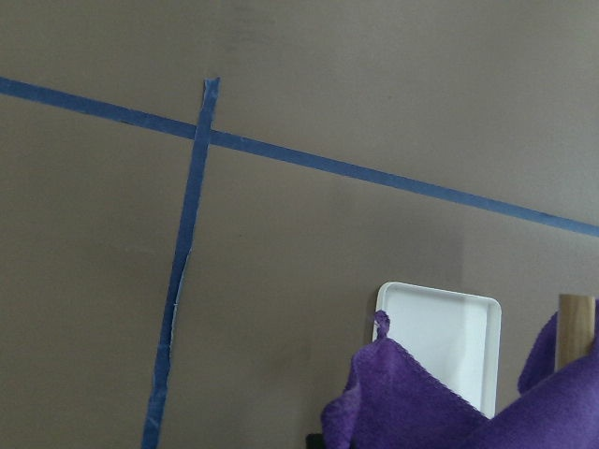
Determine whether the towel at (420,402) is positioned at a distance of less than 9 cm from the camera.
Options: Yes | No
Answer: No
What is the true 3D distance from the towel at (420,402) to the spot at pixel (397,284)?
Options: 51.2 cm | 104.5 cm | 12.3 cm | 25.1 cm
Answer: 12.3 cm
Give me the range from the camera to the spot at pixel (397,284).
Options: 32.3 cm | 57.7 cm
Answer: 32.3 cm
Find out if the spot at pixel (37,175) is farther than 10 cm from the camera
Options: No | Yes
Answer: Yes
Does the spot at pixel (383,54) appear deeper in the image than the spot at pixel (104,315)?
Options: Yes | No
Answer: Yes
depth of the spot at pixel (212,46)
Options: 15.3 cm | 29.6 cm | 57.2 cm | 110.5 cm
Answer: 29.6 cm
